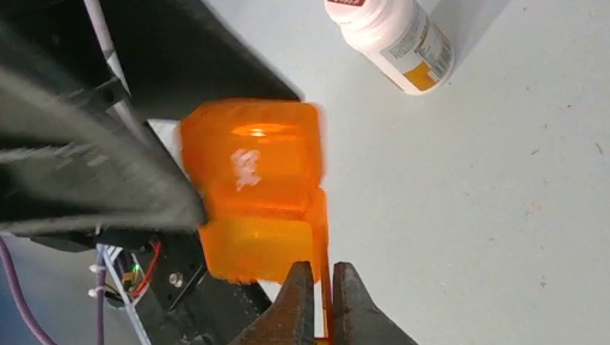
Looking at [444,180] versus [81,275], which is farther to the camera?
[81,275]

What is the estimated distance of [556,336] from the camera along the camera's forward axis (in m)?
0.29

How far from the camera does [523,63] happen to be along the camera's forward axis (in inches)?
13.63

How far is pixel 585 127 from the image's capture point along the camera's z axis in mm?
310

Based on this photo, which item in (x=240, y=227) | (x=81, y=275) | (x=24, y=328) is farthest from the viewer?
(x=24, y=328)

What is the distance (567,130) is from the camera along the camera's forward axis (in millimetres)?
316

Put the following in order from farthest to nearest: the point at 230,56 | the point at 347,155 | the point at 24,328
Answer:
the point at 24,328, the point at 347,155, the point at 230,56

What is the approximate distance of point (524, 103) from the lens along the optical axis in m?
0.34

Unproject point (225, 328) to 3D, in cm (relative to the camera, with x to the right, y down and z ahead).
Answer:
(-6.9, 13.6, 44.0)

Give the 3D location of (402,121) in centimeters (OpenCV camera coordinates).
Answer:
(7.5, -3.9, 39.2)

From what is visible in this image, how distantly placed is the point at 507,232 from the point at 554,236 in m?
0.03

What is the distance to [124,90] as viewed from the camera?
207 mm

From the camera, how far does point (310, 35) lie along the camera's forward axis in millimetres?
477

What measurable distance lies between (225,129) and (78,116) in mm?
37

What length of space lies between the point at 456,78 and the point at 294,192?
26.5 cm

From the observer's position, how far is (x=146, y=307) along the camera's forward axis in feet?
1.66

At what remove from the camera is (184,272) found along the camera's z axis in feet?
1.57

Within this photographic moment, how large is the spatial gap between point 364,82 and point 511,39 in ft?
0.39

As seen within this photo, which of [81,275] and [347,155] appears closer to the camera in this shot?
[347,155]

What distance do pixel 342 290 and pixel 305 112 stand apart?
0.06 meters

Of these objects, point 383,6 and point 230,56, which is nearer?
point 230,56

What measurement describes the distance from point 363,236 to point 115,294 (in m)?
0.31

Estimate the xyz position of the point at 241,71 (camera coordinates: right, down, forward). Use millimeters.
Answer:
(-22, -35, 184)
